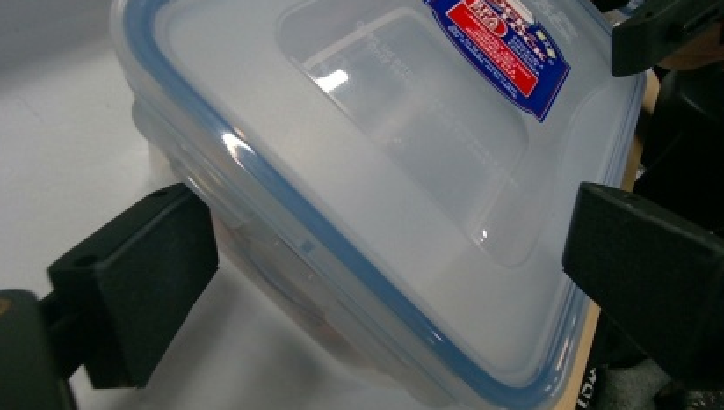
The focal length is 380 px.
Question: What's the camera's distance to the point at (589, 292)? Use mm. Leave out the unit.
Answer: 85

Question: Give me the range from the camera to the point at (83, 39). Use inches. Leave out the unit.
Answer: 5.4

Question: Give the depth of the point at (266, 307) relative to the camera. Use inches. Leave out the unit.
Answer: 4.9

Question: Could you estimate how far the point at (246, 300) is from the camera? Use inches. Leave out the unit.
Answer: 4.9

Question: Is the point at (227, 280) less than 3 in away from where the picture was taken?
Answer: no

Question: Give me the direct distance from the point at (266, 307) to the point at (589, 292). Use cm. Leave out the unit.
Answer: 9.3

